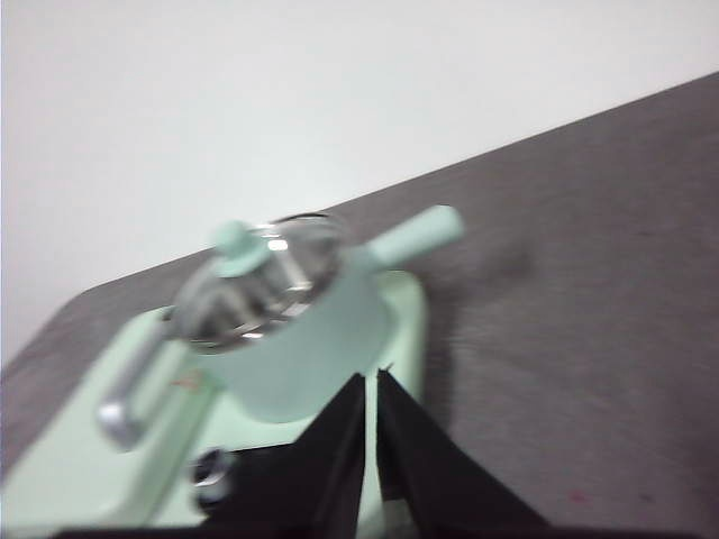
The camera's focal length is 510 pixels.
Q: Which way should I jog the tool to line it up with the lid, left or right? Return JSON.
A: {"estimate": "left"}
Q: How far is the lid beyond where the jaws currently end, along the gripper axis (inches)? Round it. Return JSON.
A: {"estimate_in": 10}
